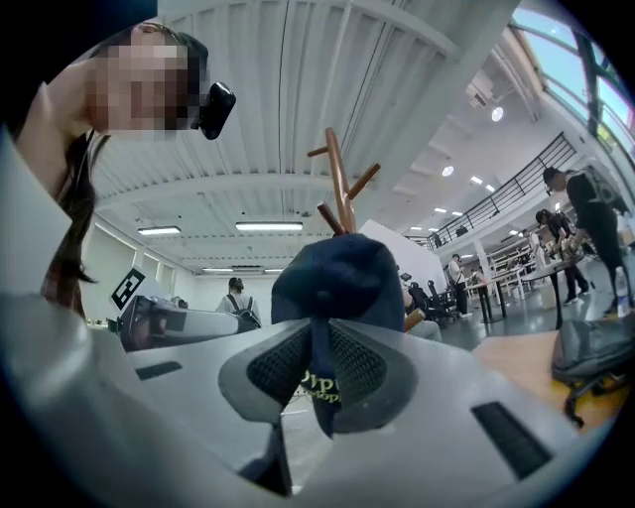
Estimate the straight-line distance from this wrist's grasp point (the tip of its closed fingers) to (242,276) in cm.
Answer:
655.6

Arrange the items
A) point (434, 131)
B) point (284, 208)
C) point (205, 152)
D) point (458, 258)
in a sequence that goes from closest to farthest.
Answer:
point (434, 131), point (205, 152), point (284, 208), point (458, 258)

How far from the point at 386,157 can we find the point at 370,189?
50.7 cm

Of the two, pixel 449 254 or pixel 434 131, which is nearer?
pixel 434 131

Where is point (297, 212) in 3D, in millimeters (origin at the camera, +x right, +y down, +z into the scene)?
(-431, -752, 2947)

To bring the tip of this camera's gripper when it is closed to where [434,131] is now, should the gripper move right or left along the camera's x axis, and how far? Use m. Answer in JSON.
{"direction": "right", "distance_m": 1.177}

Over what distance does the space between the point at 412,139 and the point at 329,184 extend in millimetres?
1186

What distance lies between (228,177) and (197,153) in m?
0.535

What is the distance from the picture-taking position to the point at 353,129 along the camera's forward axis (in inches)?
55.23

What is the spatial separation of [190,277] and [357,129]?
7707 mm

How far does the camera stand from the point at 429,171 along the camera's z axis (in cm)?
466.0

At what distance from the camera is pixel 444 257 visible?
219.94 inches

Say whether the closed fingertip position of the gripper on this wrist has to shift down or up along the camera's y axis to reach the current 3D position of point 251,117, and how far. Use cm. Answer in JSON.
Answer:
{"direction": "up", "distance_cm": 143.6}

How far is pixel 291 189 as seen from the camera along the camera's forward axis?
2310mm

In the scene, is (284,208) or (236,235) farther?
(236,235)

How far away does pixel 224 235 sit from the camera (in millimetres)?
3526

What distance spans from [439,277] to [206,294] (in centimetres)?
897.9

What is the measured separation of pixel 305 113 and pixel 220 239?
362.3 cm

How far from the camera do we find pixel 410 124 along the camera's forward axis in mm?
1226

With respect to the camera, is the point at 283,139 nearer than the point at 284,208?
Yes

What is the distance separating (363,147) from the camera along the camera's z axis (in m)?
1.624

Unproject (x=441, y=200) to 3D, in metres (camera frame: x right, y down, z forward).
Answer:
(5.633, -2.276, 5.627)

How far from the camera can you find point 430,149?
12.864ft

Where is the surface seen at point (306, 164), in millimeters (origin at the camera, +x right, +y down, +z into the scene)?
(-170, -1162, 1865)

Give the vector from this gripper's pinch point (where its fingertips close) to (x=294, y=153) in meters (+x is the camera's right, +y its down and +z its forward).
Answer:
(-0.301, -1.273, 1.582)

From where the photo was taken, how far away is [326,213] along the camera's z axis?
0.227m

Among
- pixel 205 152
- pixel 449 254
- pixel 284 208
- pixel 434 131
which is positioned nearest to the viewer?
pixel 434 131
